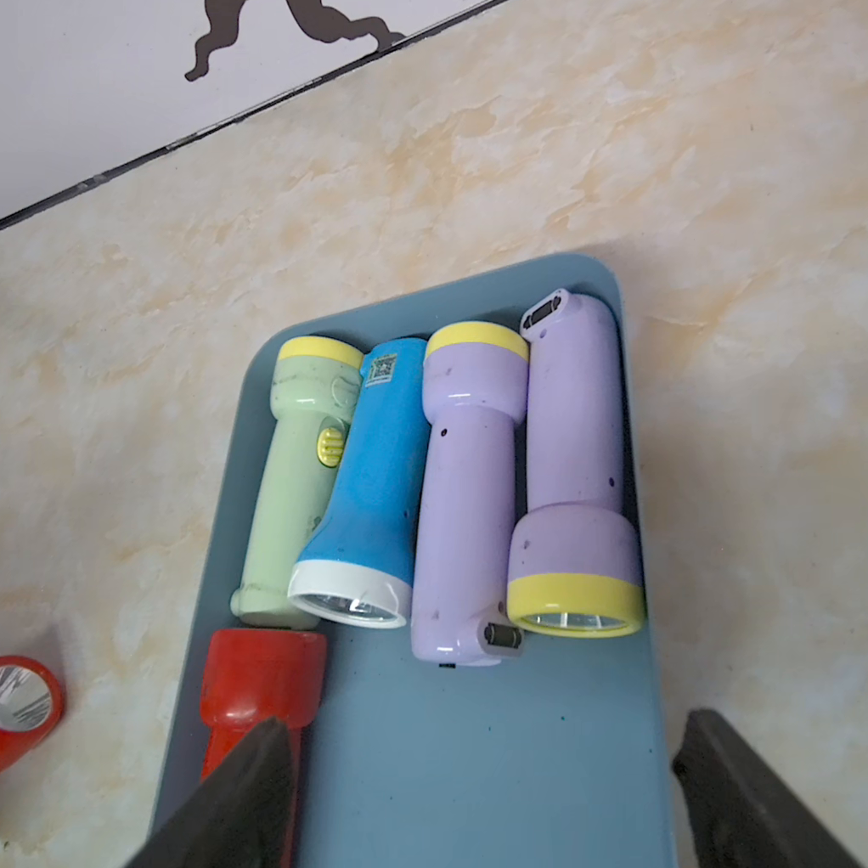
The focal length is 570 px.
If a crop box centered on the lilac flashlight @ column 476, row 371 were slid until it was centered on the red flashlight @ column 0, row 714, would it slide right or left?

left

If the lilac flashlight @ column 476, row 371 stays put and the red flashlight @ column 0, row 714 is nudged sideways toward it, is the red flashlight @ column 0, row 714 nudged left or right?

right

